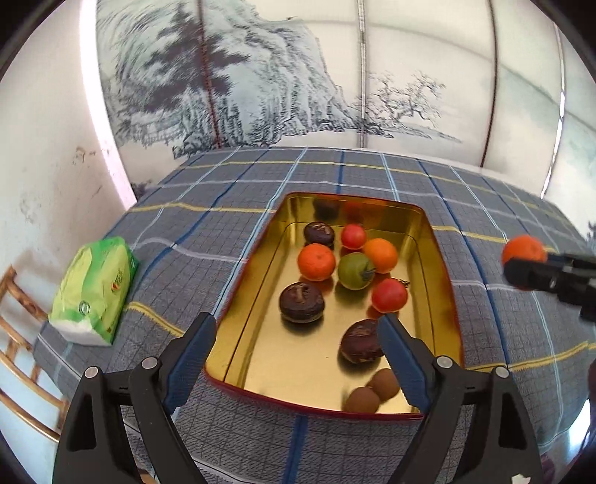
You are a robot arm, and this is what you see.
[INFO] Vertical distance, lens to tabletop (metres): 0.18
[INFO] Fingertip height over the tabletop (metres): 0.07
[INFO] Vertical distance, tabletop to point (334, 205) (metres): 0.03
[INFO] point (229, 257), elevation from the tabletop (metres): 0.00
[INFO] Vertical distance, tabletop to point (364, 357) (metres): 0.02
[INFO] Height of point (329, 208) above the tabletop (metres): 0.03
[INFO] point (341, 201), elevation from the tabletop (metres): 0.04
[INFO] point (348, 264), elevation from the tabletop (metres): 0.03
